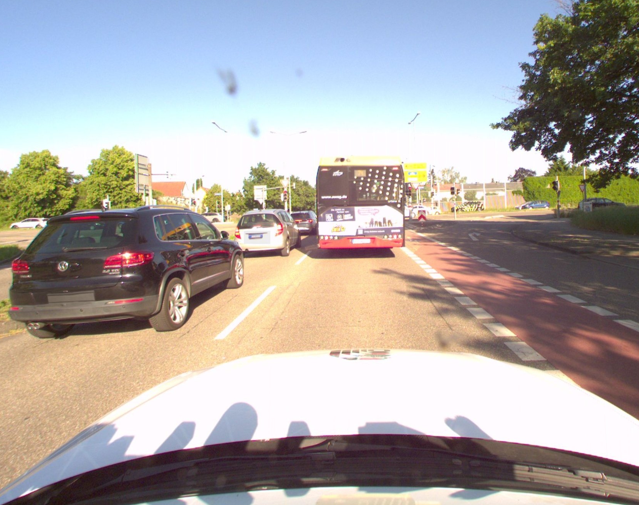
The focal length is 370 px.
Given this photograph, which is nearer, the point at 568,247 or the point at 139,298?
the point at 139,298

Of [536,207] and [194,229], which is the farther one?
[536,207]

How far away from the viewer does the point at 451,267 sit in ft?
29.9

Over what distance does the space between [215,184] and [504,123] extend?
64936 millimetres

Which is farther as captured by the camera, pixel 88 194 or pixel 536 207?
pixel 88 194

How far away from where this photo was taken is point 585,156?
53.1 ft

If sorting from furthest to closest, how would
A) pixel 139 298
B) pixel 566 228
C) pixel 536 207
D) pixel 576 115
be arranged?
pixel 536 207 > pixel 566 228 > pixel 576 115 > pixel 139 298

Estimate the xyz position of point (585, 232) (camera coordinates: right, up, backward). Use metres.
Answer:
(11.66, 0.83, -15.22)

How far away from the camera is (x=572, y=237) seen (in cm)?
1359

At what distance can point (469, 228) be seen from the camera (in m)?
23.3

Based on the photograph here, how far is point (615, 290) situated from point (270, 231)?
9.50 meters

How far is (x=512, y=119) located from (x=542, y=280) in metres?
9.69

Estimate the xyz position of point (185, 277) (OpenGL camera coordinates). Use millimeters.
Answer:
(-1874, -331, -5629)

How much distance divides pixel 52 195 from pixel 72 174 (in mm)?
15506

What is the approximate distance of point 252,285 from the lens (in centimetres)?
797

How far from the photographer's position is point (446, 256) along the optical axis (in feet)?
36.0

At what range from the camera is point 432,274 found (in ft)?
27.0

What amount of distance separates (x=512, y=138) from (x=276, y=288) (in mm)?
12766

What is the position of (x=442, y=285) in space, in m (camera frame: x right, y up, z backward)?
(2.40, -0.62, -7.10)

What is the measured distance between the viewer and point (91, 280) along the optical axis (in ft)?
14.8

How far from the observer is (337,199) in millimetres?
10570

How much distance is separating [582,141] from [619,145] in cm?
251

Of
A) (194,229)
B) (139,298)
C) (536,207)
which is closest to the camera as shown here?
(139,298)
